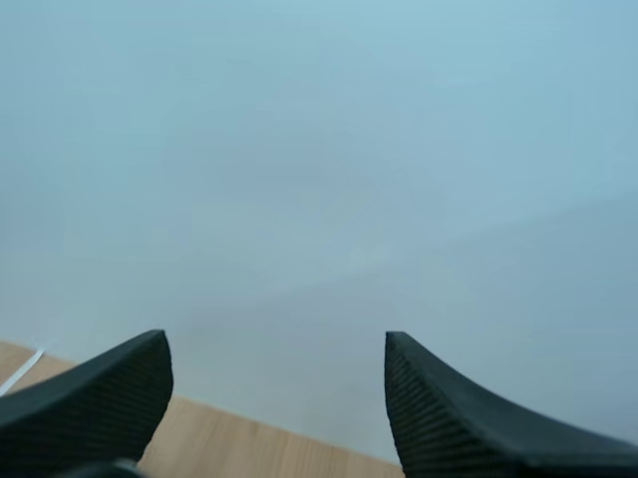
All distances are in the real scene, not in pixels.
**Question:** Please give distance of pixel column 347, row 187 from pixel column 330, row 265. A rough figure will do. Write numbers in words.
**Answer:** eighty millimetres

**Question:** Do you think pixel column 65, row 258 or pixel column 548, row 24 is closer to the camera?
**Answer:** pixel column 548, row 24

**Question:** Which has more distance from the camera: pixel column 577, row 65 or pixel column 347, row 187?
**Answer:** pixel column 347, row 187

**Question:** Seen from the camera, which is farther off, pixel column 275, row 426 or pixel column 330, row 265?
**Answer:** pixel column 275, row 426

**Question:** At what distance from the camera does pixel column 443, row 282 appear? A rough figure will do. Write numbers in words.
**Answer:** three hundred thirty-five millimetres

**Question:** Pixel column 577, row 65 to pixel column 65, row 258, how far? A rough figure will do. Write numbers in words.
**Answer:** five hundred three millimetres

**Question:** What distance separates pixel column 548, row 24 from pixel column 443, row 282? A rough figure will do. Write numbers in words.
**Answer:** one hundred ninety-nine millimetres

